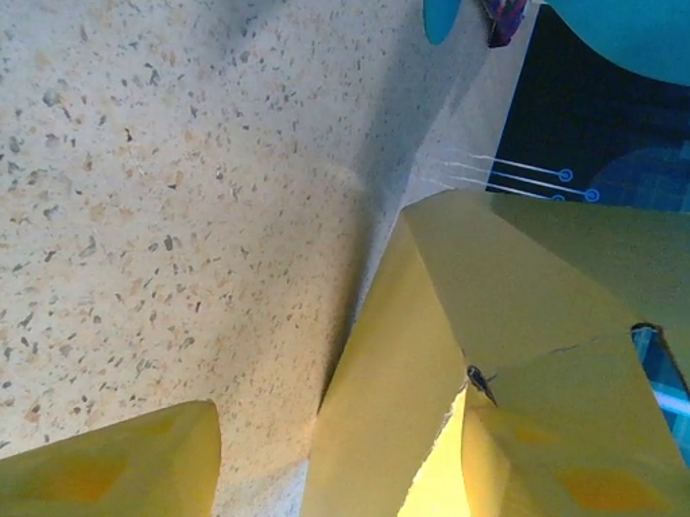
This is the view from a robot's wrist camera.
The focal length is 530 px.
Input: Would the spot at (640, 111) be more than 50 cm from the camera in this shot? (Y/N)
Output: Y
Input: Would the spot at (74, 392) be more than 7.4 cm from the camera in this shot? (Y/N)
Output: Y
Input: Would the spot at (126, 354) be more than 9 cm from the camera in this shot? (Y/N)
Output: Y
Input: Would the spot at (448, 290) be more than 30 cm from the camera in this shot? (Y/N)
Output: N
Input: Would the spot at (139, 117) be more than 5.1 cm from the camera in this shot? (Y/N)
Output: Y
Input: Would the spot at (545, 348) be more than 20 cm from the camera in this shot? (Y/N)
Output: N
